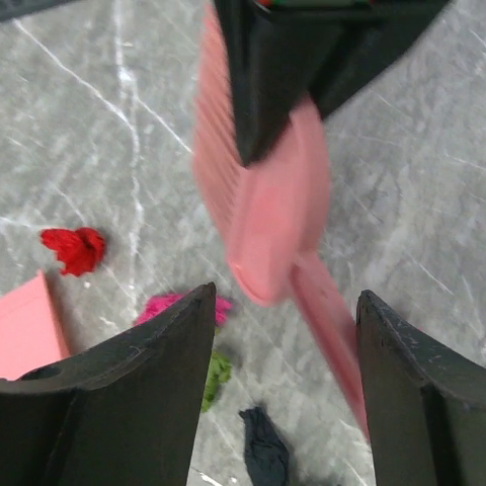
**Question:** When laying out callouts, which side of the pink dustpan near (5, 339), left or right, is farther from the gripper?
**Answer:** left

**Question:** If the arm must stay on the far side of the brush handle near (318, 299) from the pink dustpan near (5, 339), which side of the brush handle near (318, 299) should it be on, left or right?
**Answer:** right

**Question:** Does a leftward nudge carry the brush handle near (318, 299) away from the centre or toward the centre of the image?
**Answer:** toward the centre

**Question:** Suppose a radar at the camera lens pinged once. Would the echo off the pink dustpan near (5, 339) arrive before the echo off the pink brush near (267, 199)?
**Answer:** no

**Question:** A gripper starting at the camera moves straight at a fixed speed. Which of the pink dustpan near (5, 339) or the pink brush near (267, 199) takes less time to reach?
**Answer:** the pink brush

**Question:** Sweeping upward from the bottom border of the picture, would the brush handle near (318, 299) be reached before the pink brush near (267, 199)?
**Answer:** yes

